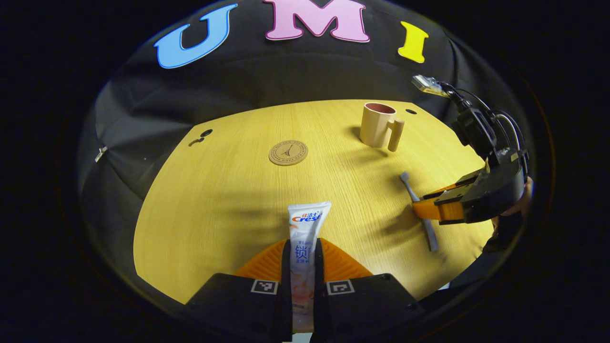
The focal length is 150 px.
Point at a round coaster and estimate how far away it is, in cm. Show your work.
Location: (289, 151)
Edges: (269, 153), (307, 153)
Span in pixels = 307 - 269 = 38 px
Actual span: about 8.9 cm
Distance = focal length * actual span / span in pixels = 150 * 8.9 / 38 = 35.1 cm
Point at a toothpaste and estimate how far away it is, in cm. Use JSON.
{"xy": [308, 215], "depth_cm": 15.3}
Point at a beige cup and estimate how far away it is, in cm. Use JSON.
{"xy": [380, 122], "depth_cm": 27.7}
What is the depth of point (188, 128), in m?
0.517
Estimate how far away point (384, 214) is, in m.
0.220
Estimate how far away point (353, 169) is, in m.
0.295
